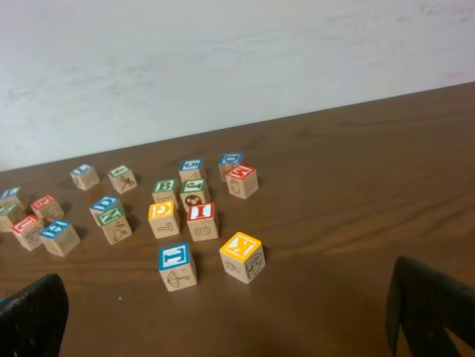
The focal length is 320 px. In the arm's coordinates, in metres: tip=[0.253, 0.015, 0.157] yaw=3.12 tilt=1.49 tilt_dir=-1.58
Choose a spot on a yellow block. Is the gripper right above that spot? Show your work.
Yellow block: pixel (239, 247)
Where the gripper would land: below the picture
Error right in the picture ≈ -0.005 m
Error up in the picture ≈ 0.166 m
Picture right, in the arm's axes = (cos(yaw), sin(yaw)) = (cos(3.12), sin(3.12)) = (-1.000, 0.022)
Picture up, in the arm's axes = (-sin(yaw), cos(yaw)) = (-0.022, -1.000)
Move = error right × picture right + error up × picture up = -0.005 × (-1.000, 0.022) + 0.166 × (-0.022, -1.000) = (0.001, -0.166) m
New position = tip + move = (0.253, 0.015) + (0.001, -0.166) = (0.254, -0.151) m
Distance to move = √(0.001² + (-0.166)²) = 0.166 m
Lined up (within 0.02 m)? 0.166 ≥ 0.02, so no
